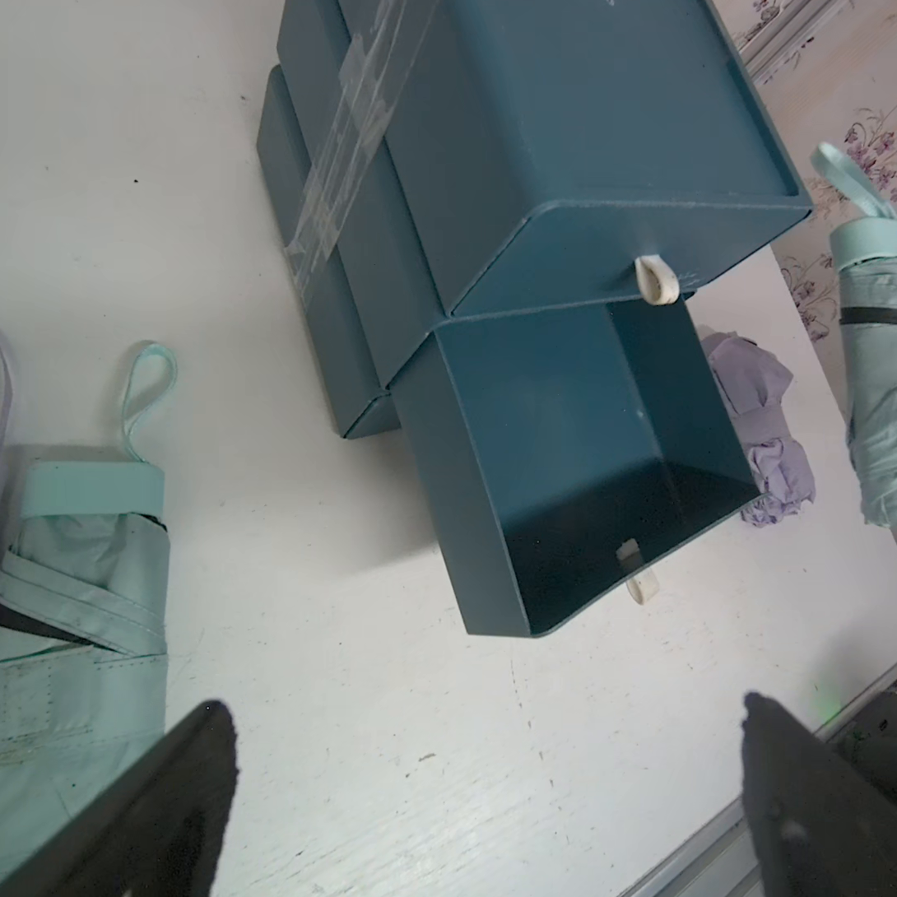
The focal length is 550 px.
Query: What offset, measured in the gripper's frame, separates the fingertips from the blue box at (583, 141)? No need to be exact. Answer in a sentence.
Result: That's 3 centimeters right, 8 centimeters up and 15 centimeters forward.
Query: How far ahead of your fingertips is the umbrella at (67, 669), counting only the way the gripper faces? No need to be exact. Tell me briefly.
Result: Still 9 centimeters.
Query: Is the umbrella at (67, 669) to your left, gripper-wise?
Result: Yes
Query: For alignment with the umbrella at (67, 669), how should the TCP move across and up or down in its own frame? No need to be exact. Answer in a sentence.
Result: The sideways and vertical offset from the gripper's axis to the umbrella at (67, 669) is 17 centimeters left and 10 centimeters down.
